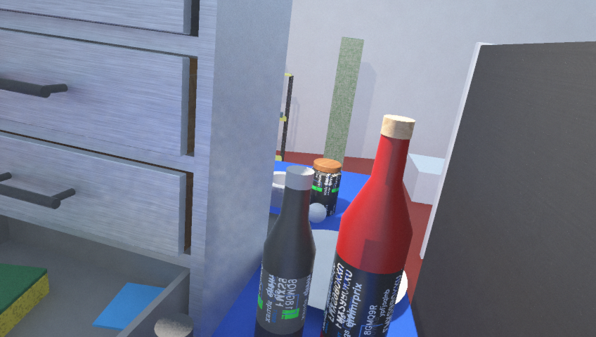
[request] How much extra depth does the spot at pixel (490, 317) have over the spot at pixel (266, 250), in centimeters? Reply in plain English.
[reply] The difference in camera distance, the spot at pixel (490, 317) minus the spot at pixel (266, 250), is 31.0 cm.
[request] What distance separates the bottle at (372, 243) from the camera, in centimeters? Reply in plain English.
[reply] From the look of it, the bottle at (372, 243) is 36.0 cm from the camera.
[request] Say how far the ball at (317, 213) is from the spot at pixel (15, 223). Use centimeters. Reply in plain English.
[reply] A straight line from the ball at (317, 213) to the spot at pixel (15, 223) would be 50.9 cm long.
